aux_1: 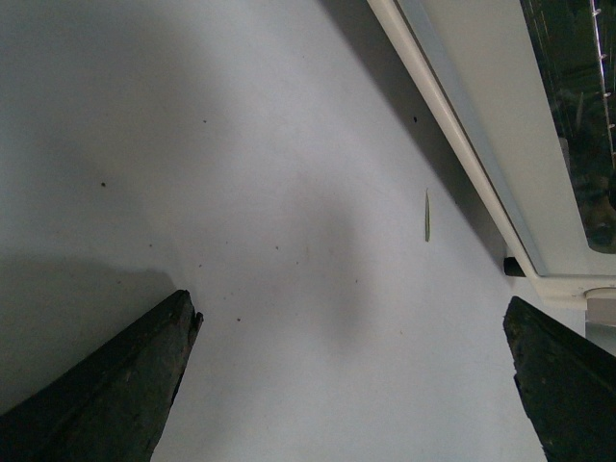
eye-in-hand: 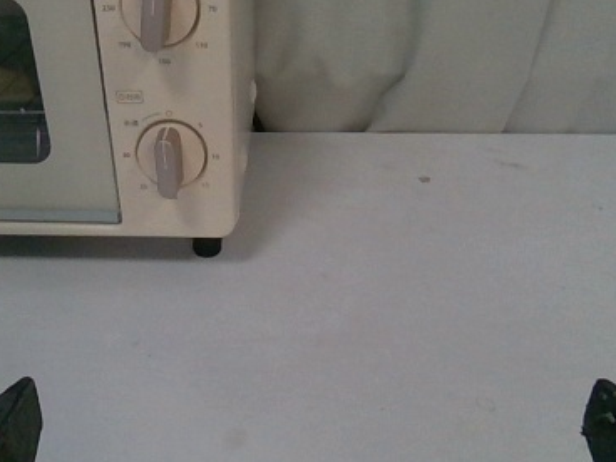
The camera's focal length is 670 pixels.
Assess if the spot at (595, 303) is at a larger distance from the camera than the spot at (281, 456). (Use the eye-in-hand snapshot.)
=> yep
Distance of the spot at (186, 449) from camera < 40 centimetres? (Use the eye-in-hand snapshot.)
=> yep
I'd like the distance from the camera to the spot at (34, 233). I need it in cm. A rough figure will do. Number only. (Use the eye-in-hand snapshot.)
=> 36
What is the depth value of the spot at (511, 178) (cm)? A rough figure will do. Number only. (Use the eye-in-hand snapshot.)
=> 51
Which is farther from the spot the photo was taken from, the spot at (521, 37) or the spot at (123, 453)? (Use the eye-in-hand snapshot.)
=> spot at (521, 37)
